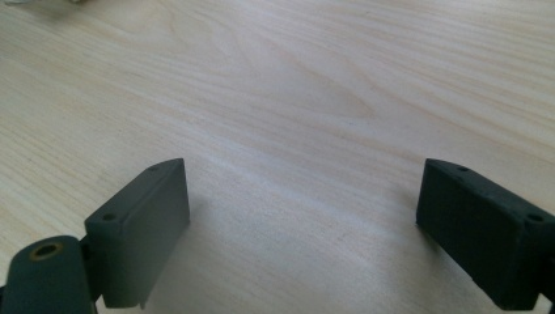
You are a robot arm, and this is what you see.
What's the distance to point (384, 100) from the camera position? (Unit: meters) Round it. about 0.13 meters
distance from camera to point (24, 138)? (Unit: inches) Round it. about 5 inches
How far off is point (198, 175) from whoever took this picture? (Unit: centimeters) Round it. about 11 centimeters
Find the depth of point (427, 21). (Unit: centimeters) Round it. about 16 centimeters
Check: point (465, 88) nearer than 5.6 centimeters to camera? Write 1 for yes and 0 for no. 0
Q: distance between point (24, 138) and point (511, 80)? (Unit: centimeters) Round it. about 22 centimeters
